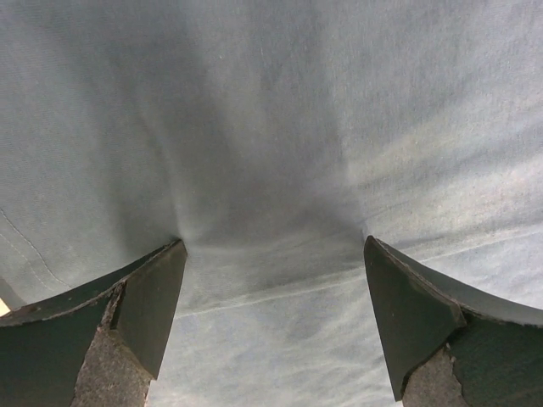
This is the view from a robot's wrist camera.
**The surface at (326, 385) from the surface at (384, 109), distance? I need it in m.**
Close to 0.173 metres.

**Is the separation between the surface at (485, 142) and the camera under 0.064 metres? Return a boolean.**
False

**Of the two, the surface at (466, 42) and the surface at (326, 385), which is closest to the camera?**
Going with the surface at (466, 42).

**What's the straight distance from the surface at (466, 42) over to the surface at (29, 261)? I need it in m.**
Around 0.205 metres, point to point.

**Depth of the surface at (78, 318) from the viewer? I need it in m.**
Around 0.070 metres.

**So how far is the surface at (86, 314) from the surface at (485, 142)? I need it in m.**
Around 0.156 metres.

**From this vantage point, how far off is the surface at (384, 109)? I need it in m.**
It's about 0.130 metres away.

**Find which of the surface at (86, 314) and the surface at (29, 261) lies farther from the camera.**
It's the surface at (29, 261).

